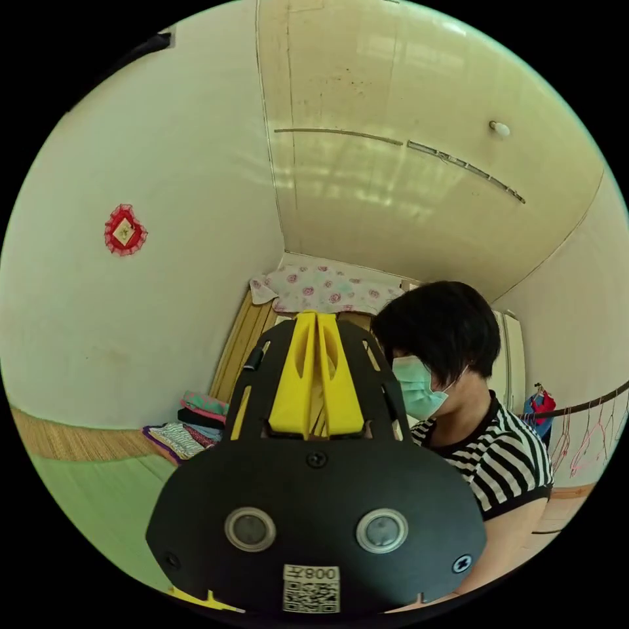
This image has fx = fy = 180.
Q1. I'd like the distance from the camera to the point at (245, 213). In feet, please.
A1. 4.8

Q2. What's the distance between the point at (300, 194) and the point at (368, 256), in feet?
A2. 3.9

Q3. Give me the depth of the point at (300, 194). In feet, please.
A3. 6.0

Q4. Find the real distance, not the image one, between the point at (193, 273) and the point at (328, 259). In feet, please.
A4. 6.5

Q5. Give the depth of the point at (328, 259) relative to the camera. In feet, please.
A5. 8.8

Q6. What distance separates the point at (228, 192) from the point at (245, 213), in feet?
A6. 1.0

